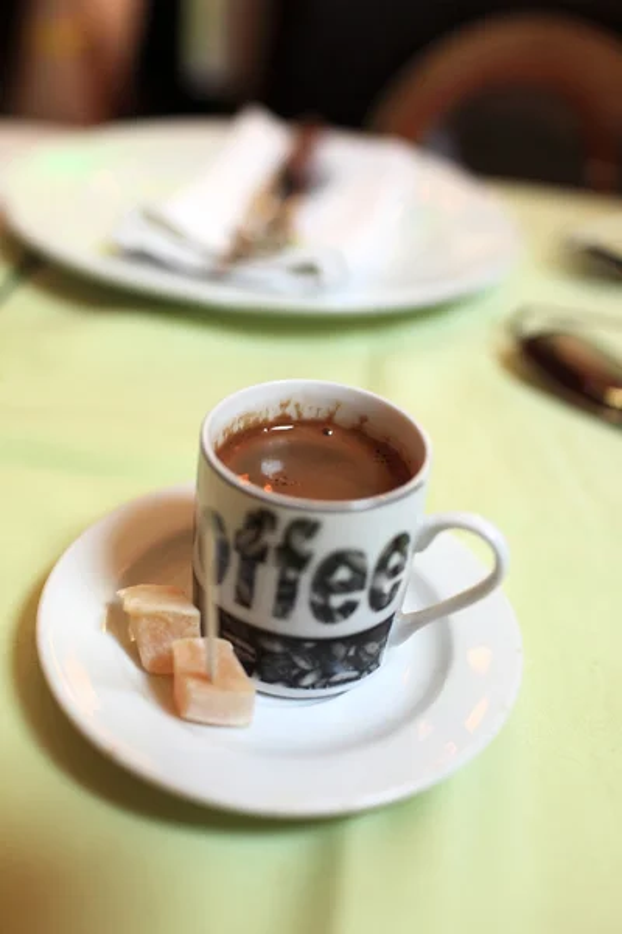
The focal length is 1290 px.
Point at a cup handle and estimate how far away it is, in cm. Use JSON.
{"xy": [464, 595], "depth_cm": 34.3}
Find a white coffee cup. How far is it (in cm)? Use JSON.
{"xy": [321, 548], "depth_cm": 31.9}
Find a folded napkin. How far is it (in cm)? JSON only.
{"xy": [316, 220], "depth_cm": 59.8}
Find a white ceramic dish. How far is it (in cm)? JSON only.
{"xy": [280, 735], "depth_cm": 32.3}
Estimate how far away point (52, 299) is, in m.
0.534
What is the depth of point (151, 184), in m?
0.637
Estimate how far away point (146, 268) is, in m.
0.535
